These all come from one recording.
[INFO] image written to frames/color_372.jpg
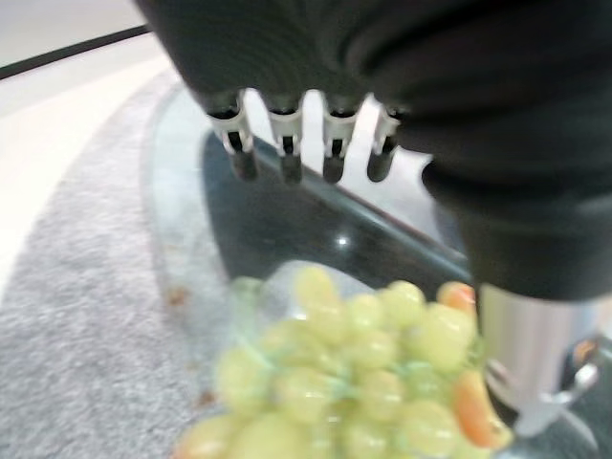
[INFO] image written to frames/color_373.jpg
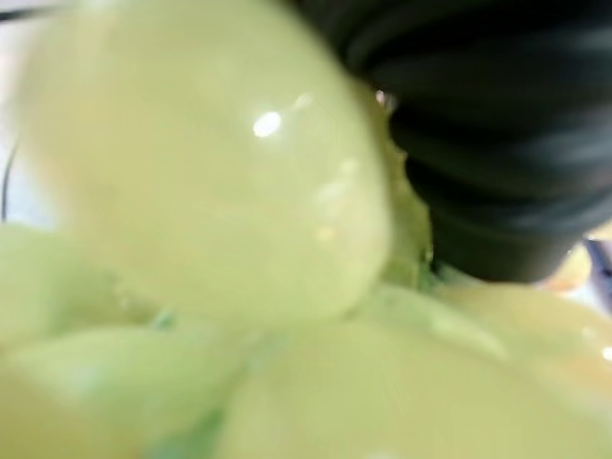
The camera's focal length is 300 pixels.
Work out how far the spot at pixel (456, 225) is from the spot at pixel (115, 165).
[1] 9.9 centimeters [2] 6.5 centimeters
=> 1
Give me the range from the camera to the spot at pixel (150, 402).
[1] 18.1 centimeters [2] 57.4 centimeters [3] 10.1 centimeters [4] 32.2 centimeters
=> 3
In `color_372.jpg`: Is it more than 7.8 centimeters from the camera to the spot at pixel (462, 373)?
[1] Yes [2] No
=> 1
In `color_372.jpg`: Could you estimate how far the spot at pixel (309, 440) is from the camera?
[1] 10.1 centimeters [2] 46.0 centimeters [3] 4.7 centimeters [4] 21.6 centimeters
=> 1
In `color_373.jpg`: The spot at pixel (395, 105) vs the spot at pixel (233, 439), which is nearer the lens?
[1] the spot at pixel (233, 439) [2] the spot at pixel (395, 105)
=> 2
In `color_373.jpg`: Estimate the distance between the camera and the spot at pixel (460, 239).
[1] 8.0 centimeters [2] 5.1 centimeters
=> 1
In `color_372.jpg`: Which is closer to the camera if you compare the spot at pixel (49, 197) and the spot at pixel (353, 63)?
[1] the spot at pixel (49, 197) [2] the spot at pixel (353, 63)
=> 2
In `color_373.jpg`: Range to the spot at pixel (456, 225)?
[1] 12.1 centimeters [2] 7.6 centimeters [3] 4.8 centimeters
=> 2
